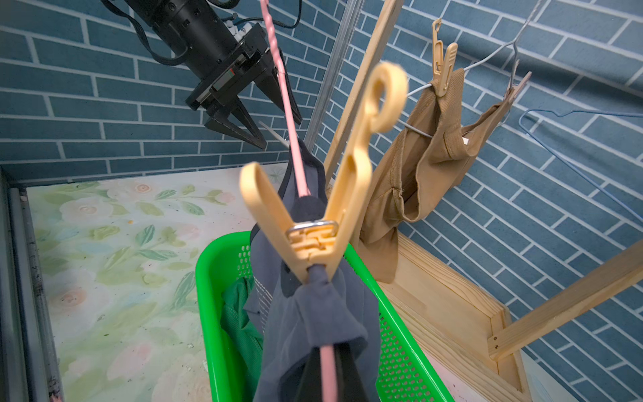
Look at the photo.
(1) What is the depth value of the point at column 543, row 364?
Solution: 0.551 metres
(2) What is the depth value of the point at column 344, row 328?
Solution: 0.077 metres
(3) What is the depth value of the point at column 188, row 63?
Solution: 0.247 metres
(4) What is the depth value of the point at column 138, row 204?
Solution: 0.446 metres
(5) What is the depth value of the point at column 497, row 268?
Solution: 0.577 metres
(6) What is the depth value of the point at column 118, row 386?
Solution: 0.261 metres
